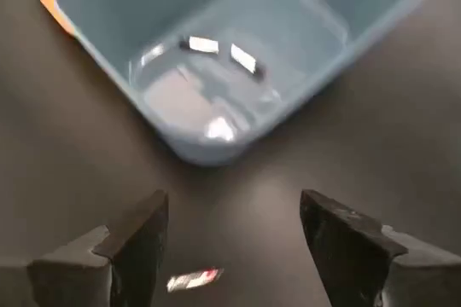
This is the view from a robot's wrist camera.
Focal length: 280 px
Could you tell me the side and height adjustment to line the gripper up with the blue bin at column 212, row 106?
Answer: 4 mm to the left and 2 mm up to line up with the blue bin.
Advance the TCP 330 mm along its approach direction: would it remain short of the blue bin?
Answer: nope
